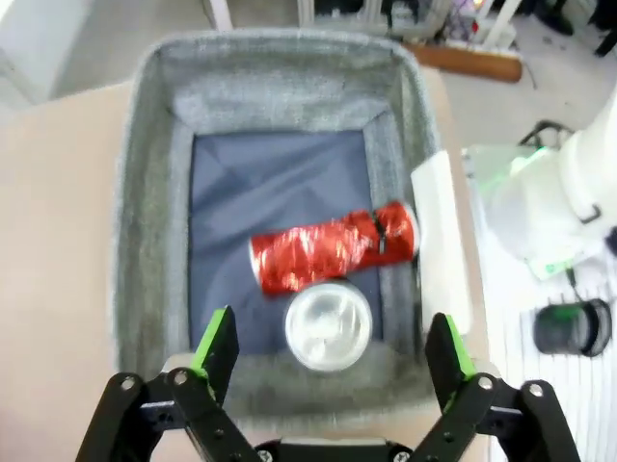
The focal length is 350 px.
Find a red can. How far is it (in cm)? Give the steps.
Pixel: (333, 250)
Endpoints: (253, 269), (417, 229)
Apparent size = √((417 − 253)² + (269 − 229)²) = 169 px
Physical size ≈ 12.5 cm
Distance = focal length × physical size ÷ apparent size = 350 × 12.5 ÷ 169 = 25.9 cm
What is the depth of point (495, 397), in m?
0.083
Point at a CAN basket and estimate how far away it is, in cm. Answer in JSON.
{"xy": [154, 193], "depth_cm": 27.0}
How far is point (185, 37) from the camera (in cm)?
24.6
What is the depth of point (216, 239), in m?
0.307
